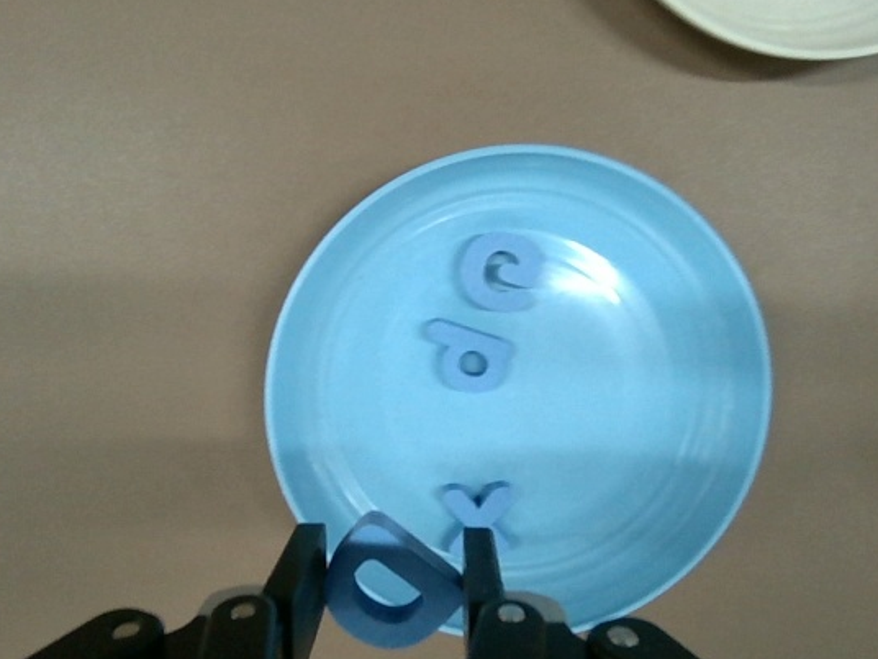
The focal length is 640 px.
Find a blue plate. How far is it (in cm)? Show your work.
Position in the image: (621, 415)
Edge pixels: (292, 289), (761, 453)
Size in pixels = √((761 - 292)² + (453 - 289)²) = 497 px
True size ≈ 19.7 cm
Depth = focal length · true size / size in pixels = 640 · 19.7 / 497 = 25.4 cm
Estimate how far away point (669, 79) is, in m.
0.26
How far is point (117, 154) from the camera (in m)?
0.26
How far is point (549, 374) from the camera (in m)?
0.27
